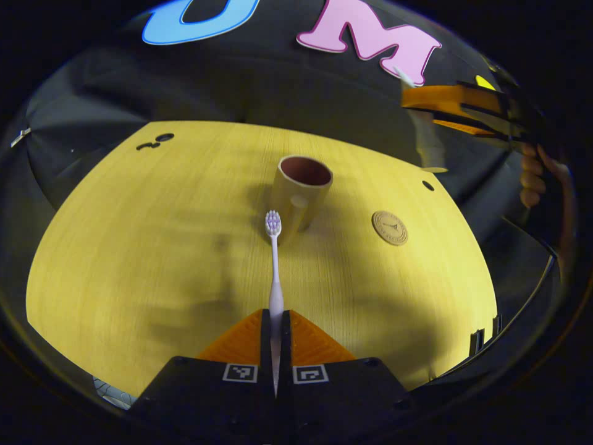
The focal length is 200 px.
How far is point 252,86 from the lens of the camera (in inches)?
14.94

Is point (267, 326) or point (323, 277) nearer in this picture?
point (267, 326)

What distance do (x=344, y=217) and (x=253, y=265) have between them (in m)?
0.199

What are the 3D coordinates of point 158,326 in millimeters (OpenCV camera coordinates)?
(-154, 135, 155)

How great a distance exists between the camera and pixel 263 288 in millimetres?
230

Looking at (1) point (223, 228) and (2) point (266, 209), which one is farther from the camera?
(2) point (266, 209)

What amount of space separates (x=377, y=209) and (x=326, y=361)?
0.387 meters

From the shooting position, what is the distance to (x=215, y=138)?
43.6cm

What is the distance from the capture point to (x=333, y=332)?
213 millimetres

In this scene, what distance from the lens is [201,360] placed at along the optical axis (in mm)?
61

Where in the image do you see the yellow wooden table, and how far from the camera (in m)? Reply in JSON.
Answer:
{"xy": [143, 247], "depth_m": 0.211}

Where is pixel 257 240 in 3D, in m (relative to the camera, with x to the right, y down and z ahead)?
(-0.055, 0.029, 0.276)

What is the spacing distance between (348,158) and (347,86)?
23.7 centimetres

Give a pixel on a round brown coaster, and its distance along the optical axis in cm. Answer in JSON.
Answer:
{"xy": [389, 227], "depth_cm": 38.0}

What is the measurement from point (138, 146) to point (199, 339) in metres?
0.509

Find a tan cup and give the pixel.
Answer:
[301, 195]

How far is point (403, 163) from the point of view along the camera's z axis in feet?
2.159

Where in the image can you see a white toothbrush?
(273, 260)

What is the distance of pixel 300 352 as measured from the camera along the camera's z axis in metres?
0.084

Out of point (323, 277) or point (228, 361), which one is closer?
point (228, 361)

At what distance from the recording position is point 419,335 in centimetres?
22.9

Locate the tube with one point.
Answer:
[427,145]
